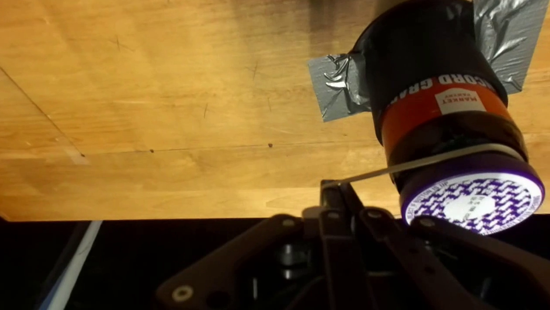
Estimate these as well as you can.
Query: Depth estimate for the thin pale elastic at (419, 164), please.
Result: 6.3 in
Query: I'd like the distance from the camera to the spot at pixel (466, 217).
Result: 6.8 in
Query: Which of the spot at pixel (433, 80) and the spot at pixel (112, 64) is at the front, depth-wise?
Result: The spot at pixel (433, 80)
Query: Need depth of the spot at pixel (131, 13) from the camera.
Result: 9.4 in
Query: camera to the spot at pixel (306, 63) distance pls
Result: 10.3 in
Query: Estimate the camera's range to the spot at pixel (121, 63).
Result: 10.7 in
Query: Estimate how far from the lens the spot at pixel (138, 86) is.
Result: 11.4 in
